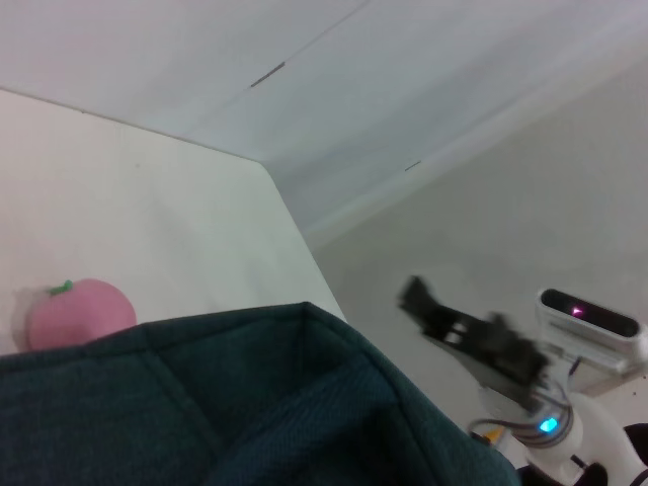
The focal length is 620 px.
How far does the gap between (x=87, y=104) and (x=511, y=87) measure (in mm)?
766

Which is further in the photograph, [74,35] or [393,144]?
[393,144]

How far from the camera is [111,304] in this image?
0.383m

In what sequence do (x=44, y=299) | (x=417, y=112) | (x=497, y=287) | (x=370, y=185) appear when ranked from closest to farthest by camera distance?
(x=44, y=299) < (x=417, y=112) < (x=370, y=185) < (x=497, y=287)

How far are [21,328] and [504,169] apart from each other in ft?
4.229

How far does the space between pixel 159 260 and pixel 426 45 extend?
41.9cm

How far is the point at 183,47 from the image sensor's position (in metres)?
0.515

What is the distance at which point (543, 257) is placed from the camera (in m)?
1.476

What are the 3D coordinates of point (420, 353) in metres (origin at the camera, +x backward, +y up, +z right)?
(-1.560, -0.273, 0.260)

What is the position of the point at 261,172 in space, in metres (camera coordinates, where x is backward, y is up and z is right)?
(-0.865, 0.103, -0.079)

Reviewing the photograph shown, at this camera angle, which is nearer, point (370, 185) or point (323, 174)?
point (323, 174)

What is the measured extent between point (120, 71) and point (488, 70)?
1.970 ft

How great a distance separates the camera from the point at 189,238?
0.590m

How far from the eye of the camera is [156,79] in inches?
21.36

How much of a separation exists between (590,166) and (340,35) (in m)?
1.013

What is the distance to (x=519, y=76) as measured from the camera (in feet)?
3.372

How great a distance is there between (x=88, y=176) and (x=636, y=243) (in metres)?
1.306

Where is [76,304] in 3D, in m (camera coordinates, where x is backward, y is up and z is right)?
(-0.365, -0.034, -0.142)

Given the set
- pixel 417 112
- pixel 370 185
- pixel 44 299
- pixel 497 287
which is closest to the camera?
pixel 44 299

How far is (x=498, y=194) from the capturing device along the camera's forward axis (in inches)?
58.25

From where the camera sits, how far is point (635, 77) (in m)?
1.386

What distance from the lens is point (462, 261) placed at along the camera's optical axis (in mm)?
1515
